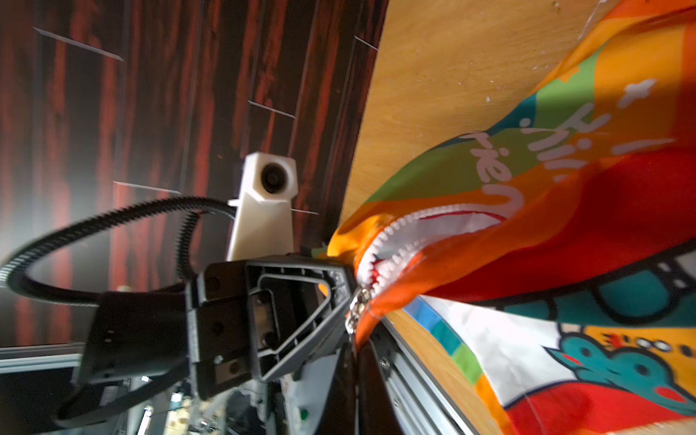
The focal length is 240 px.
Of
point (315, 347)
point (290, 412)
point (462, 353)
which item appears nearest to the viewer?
point (315, 347)

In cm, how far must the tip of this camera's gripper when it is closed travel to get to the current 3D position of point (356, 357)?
1.7

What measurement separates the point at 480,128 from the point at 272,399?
0.343 m

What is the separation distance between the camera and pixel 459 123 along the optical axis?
347 mm

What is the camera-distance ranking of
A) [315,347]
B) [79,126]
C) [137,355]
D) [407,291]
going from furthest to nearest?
[79,126] > [137,355] > [315,347] > [407,291]

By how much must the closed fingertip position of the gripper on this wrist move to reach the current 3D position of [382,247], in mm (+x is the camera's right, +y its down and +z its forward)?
(13, -37, 10)

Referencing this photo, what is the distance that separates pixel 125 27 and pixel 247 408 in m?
0.683

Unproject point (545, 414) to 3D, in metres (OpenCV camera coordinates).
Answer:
(0.159, 0.157, 0.203)

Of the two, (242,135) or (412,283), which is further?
(242,135)

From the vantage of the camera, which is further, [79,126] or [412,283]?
[79,126]

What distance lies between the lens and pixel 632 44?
16.0cm

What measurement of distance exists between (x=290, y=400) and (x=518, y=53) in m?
0.590

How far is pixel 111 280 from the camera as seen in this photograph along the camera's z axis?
1.793 feet

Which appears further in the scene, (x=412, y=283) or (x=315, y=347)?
(x=315, y=347)

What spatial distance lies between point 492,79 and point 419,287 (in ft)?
1.071

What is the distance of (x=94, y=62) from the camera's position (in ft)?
1.489

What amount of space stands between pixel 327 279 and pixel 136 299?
141 mm

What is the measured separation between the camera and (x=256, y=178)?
170mm

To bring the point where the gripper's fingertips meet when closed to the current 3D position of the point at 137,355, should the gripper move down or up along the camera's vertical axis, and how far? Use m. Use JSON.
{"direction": "down", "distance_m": 0.032}

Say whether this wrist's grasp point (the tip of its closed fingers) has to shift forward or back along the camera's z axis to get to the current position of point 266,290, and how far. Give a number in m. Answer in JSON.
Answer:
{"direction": "forward", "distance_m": 0.051}

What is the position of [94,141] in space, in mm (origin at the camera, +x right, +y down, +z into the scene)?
(-515, -135, 480)

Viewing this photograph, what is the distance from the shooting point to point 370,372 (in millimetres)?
73

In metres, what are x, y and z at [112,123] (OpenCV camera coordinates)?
(-0.485, -0.170, 0.484)

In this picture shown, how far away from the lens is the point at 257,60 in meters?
0.562

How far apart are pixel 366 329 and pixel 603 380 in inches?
8.30

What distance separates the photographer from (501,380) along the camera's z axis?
0.221m

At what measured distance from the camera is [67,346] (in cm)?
53.9
